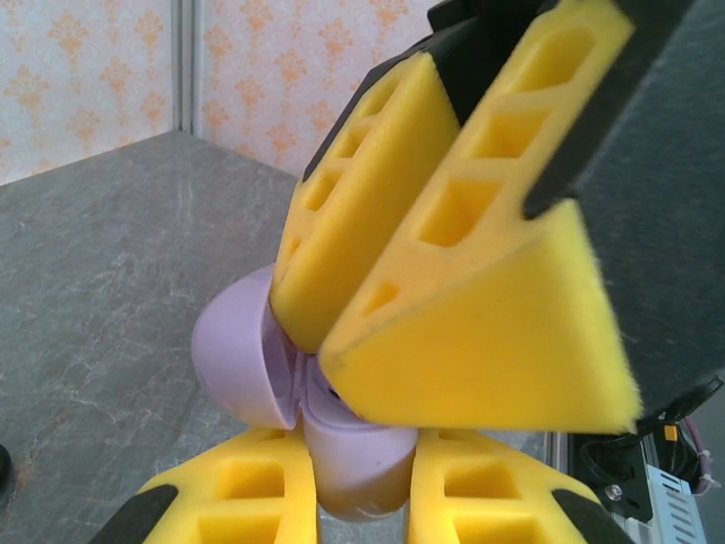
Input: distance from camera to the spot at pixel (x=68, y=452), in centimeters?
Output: 32.2 cm.
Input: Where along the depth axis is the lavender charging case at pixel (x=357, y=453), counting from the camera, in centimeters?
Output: 6.9 cm.
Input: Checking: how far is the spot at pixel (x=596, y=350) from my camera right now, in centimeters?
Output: 4.9 cm.
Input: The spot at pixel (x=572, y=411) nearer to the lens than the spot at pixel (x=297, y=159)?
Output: Yes.
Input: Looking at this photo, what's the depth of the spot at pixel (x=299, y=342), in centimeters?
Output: 8.1 cm.
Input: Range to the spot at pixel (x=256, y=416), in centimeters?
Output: 7.0 cm.
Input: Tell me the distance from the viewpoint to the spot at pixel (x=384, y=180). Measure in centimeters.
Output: 8.6 cm.
